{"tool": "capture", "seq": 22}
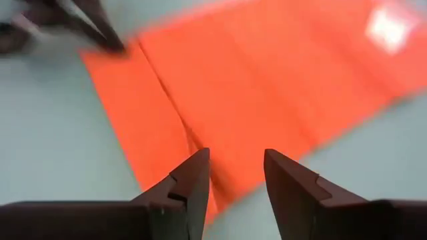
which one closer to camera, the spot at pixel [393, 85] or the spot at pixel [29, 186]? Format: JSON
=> {"result": "spot at pixel [29, 186]"}
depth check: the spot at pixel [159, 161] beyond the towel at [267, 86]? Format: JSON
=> {"result": false}
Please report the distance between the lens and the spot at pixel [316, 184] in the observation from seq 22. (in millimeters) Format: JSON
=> {"result_mm": 67}
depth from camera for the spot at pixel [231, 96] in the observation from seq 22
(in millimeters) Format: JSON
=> {"result_mm": 239}
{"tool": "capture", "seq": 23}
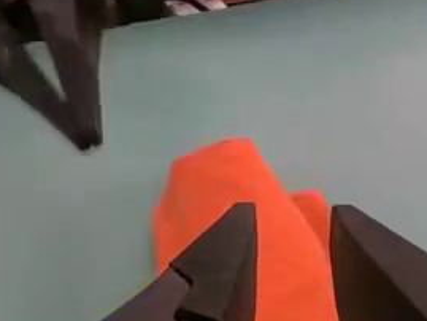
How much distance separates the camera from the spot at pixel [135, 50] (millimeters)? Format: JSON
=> {"result_mm": 551}
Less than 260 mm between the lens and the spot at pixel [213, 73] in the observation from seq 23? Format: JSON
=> {"result": false}
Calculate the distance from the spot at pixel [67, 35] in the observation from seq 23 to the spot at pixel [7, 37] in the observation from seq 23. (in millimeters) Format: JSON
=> {"result_mm": 27}
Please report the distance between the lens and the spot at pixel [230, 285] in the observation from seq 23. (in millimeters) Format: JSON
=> {"result_mm": 69}
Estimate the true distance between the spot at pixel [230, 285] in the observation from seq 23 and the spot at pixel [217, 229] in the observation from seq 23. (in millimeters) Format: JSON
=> {"result_mm": 21}
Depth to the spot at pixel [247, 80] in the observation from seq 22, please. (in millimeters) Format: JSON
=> {"result_mm": 248}
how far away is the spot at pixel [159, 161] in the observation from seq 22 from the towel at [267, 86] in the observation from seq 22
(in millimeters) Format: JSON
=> {"result_mm": 143}
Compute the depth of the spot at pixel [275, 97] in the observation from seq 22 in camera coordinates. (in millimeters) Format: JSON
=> {"result_mm": 240}
